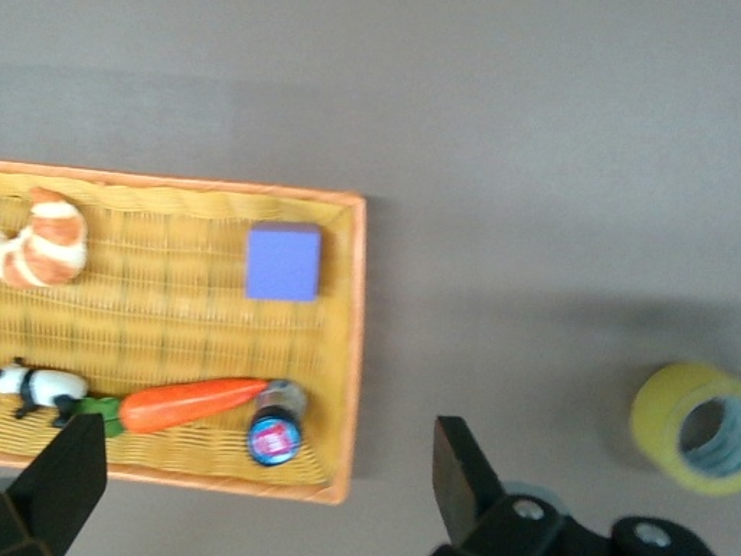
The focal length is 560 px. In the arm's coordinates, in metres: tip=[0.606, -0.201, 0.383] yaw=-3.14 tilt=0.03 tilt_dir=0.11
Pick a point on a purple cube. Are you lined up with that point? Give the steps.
Purple cube: at (281, 274)
Where the gripper would land: (303, 277)
Offset right in the image ≈ -0.019 m
Offset up in the image ≈ 0.002 m
Image right, in the arm's axes = (cos(yaw), sin(yaw)) = (cos(-3.14), sin(-3.14)) = (-1.000, -0.002)
Image up, in the arm's axes = (-sin(yaw), cos(yaw)) = (0.002, -1.000)
Move = offset right × image right + offset up × image up = -0.019 × (-1.000, -0.002) + 0.002 × (0.002, -1.000) = (0.019, -0.002) m
New position = tip + move = (0.606, -0.201) + (0.019, -0.002) = (0.625, -0.203) m
Distance to move = √(0.019² + (-0.002)²) = 0.019 m
Lined up (within 0.02 m)? 0.019 < 0.02, so yes
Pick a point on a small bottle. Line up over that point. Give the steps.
Small bottle: at (276, 437)
Where the gripper would land: (303, 277)
Offset right in the image ≈ -0.025 m
Offset up in the image ≈ -0.134 m
Image right, in the arm's axes = (cos(yaw), sin(yaw)) = (cos(-3.14), sin(-3.14)) = (-1.000, -0.002)
Image up, in the arm's axes = (-sin(yaw), cos(yaw)) = (0.002, -1.000)
Move = offset right × image right + offset up × image up = -0.025 × (-1.000, -0.002) + (-0.134) × (0.002, -1.000) = (0.025, 0.134) m
New position = tip + move = (0.606, -0.201) + (0.025, 0.134) = (0.631, -0.067) m
Distance to move = √(0.025² + 0.134²) = 0.136 m
Already lined up (within 0.02 m)? 0.136 ≥ 0.02, so no
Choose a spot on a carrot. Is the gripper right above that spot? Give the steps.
Carrot: at (157, 408)
Where the gripper would land: (303, 277)
Offset right in the image ≈ -0.143 m
Offset up in the image ≈ -0.131 m
Image right, in the arm's axes = (cos(yaw), sin(yaw)) = (cos(-3.14), sin(-3.14)) = (-1.000, -0.002)
Image up, in the arm's axes = (-sin(yaw), cos(yaw)) = (0.002, -1.000)
Move = offset right × image right + offset up × image up = -0.143 × (-1.000, -0.002) + (-0.131) × (0.002, -1.000) = (0.143, 0.131) m
New position = tip + move = (0.606, -0.201) + (0.143, 0.131) = (0.749, -0.070) m
Distance to move = √(0.143² + 0.131²) = 0.194 m
Lined up (within 0.02 m)? 0.194 ≥ 0.02, so no
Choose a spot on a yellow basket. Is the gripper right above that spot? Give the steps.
Yellow basket: at (157, 311)
Where the gripper would land: (303, 277)
Offset right in the image ≈ -0.147 m
Offset up in the image ≈ -0.044 m
Image right, in the arm's axes = (cos(yaw), sin(yaw)) = (cos(-3.14), sin(-3.14)) = (-1.000, -0.002)
Image up, in the arm's axes = (-sin(yaw), cos(yaw)) = (0.002, -1.000)
Move = offset right × image right + offset up × image up = -0.147 × (-1.000, -0.002) + (-0.044) × (0.002, -1.000) = (0.147, 0.044) m
New position = tip + move = (0.606, -0.201) + (0.147, 0.044) = (0.753, -0.157) m
Distance to move = √(0.147² + 0.044²) = 0.153 m
Lined up (within 0.02 m)? 0.153 ≥ 0.02, so no
